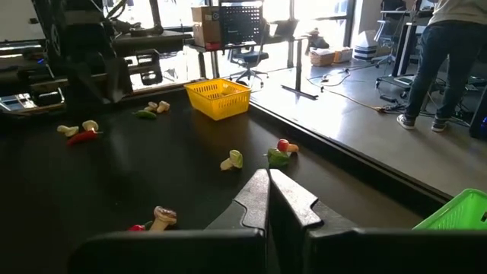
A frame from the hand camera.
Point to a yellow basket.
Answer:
(218, 99)
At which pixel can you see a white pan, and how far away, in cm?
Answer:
I don't see a white pan.
